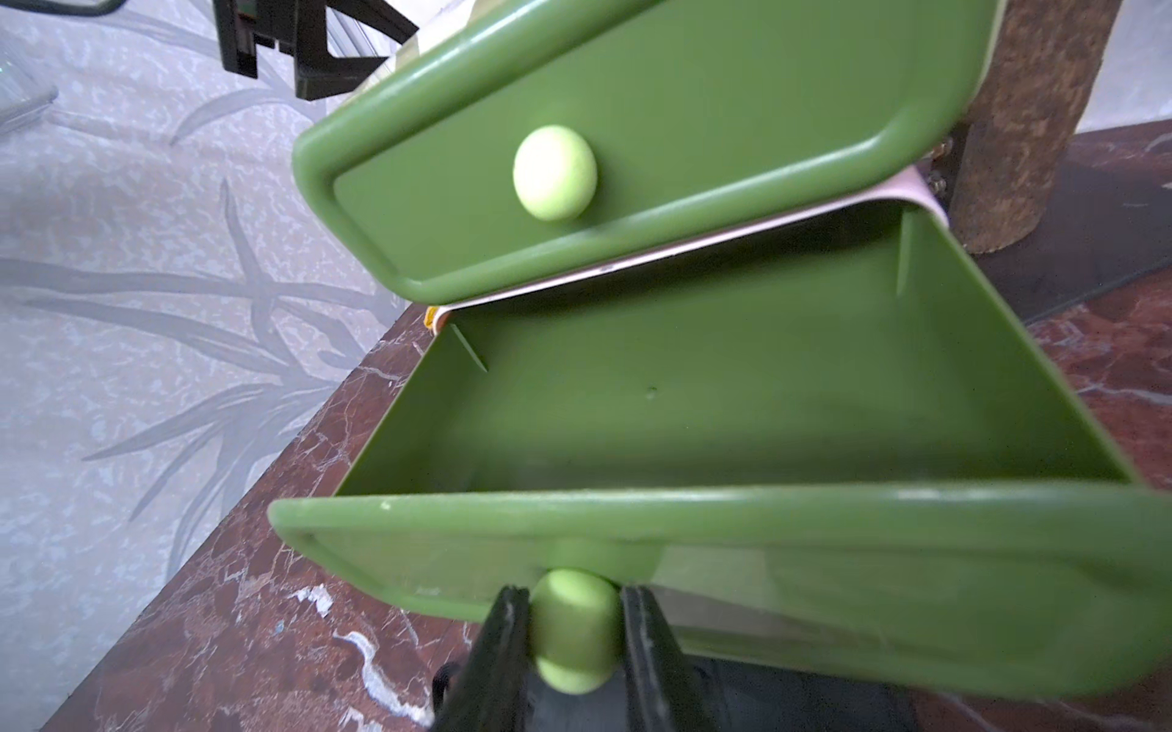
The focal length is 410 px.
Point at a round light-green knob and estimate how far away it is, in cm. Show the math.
Position in the image: (555, 169)
Endpoints: (512, 178), (596, 167)
Size in the image = sqrt((596 - 512)^2 + (178 - 167)^2) = 85 px
Real size ≈ 2.4 cm
Distance from the camera = focal length * real size / size in the image = 410 * 2.4 / 85 = 11.6 cm
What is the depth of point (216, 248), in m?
0.470
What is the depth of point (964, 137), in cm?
21.9
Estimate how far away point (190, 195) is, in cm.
44.9
